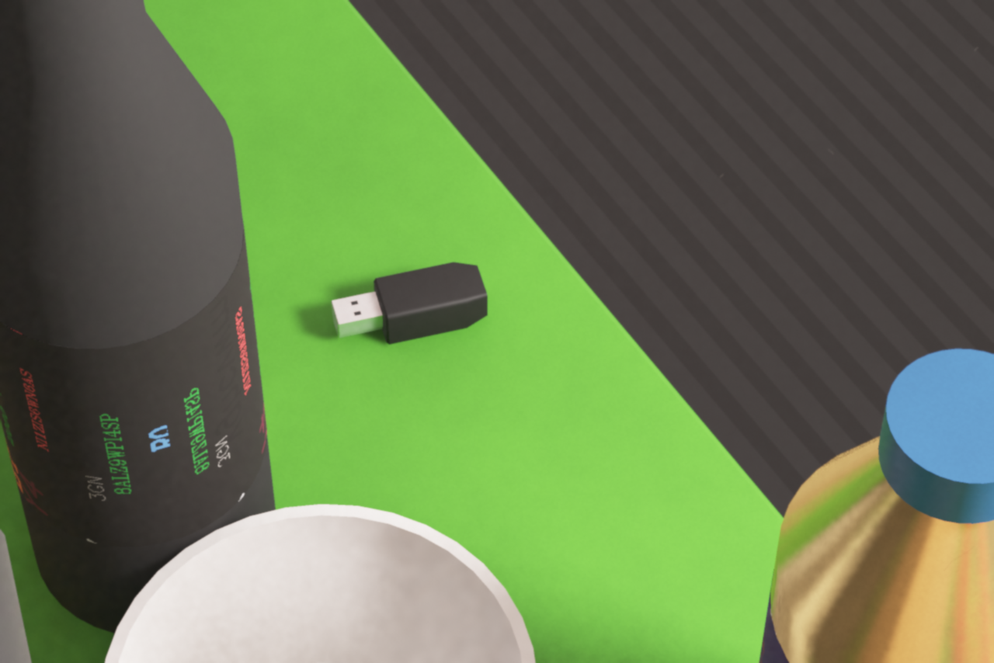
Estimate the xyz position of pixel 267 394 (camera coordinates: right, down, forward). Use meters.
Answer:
(-0.059, 0.016, 0.690)

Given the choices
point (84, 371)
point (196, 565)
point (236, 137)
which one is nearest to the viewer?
point (84, 371)

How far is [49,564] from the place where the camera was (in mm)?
639

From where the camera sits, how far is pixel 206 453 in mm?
598

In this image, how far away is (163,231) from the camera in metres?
0.537

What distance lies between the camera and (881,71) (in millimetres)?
1786

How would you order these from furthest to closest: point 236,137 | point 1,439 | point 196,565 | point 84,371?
point 236,137 → point 1,439 → point 196,565 → point 84,371

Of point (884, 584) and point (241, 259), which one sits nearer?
point (884, 584)

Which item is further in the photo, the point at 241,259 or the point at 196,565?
the point at 196,565

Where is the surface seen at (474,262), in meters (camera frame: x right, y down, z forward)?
(-0.006, -0.019, 0.717)

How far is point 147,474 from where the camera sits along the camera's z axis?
23.34 inches

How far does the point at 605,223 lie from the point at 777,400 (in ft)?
0.562

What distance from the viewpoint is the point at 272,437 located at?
26.85 inches

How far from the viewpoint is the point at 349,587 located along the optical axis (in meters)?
0.635

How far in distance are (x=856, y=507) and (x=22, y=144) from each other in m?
0.175

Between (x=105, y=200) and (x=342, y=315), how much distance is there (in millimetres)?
171

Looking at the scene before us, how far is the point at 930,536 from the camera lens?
1.621 ft

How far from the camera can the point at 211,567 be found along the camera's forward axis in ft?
2.044

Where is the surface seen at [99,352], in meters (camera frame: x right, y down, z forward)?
(-0.082, 0.004, 0.556)

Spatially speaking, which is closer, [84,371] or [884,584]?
[884,584]

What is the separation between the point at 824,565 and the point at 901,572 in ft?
0.059

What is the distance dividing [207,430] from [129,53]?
0.107 meters

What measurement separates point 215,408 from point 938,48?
4.194 feet
